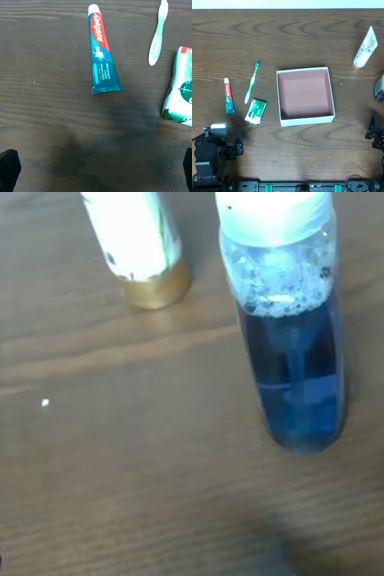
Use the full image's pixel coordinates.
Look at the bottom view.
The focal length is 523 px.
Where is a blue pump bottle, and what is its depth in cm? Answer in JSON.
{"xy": [290, 318], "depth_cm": 19.2}
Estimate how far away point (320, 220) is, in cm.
17.5
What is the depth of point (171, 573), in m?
0.228
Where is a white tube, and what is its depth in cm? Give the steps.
Position in the image: (126, 205)
Endpoints: (90, 219), (157, 194)
Size in pixels = √((157 - 90)² + (219 - 194)²) = 72 px
Physical size ≈ 4.2 cm
Depth = focal length · physical size / size in pixels = 523 · 4.2 / 72 = 30.5 cm
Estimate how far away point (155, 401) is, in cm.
29.4
